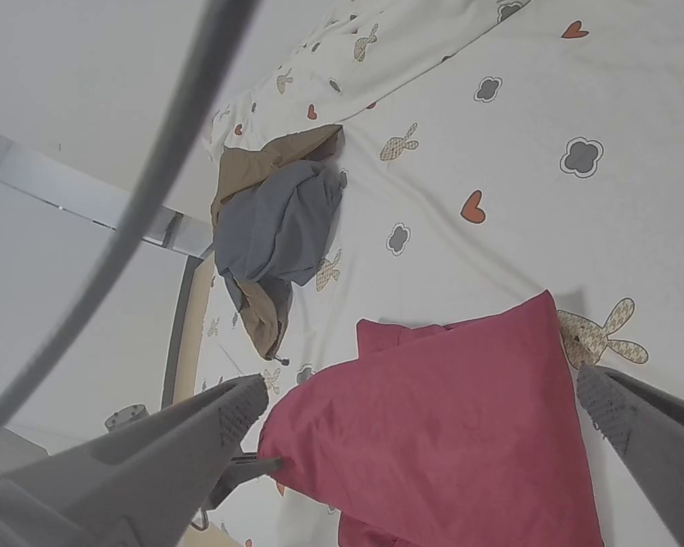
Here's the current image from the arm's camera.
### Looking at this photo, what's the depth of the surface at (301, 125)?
Looks like 35.6 inches.

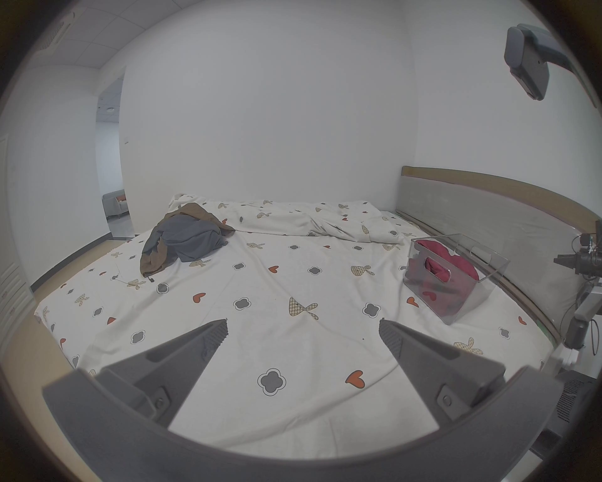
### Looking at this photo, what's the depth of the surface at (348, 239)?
Looks like 30.1 inches.

